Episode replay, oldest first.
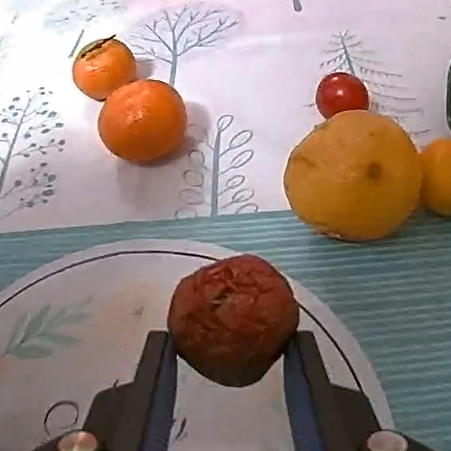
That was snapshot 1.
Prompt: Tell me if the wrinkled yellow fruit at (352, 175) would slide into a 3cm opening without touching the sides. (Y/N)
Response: N

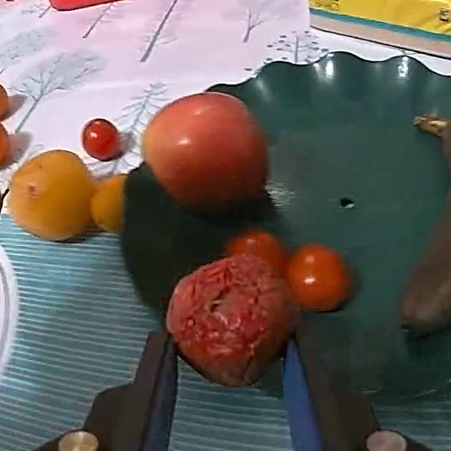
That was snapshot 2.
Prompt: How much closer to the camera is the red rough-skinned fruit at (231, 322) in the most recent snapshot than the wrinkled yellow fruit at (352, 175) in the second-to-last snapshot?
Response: 7.7cm

